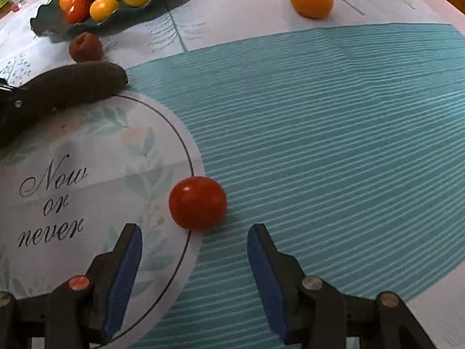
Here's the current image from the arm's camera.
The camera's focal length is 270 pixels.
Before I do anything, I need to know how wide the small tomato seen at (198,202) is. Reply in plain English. The real-world width of the small tomato seen at (198,202) is close to 2.8 centimetres.
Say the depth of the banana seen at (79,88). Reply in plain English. In camera coordinates, the banana seen at (79,88) has a depth of 19.3 centimetres.
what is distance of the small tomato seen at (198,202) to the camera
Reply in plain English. Along the camera's viewing axis, the small tomato seen at (198,202) is 12.3 centimetres out.
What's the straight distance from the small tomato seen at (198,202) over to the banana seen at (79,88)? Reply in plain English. The straight-line distance between the small tomato seen at (198,202) and the banana seen at (79,88) is 13.6 centimetres.
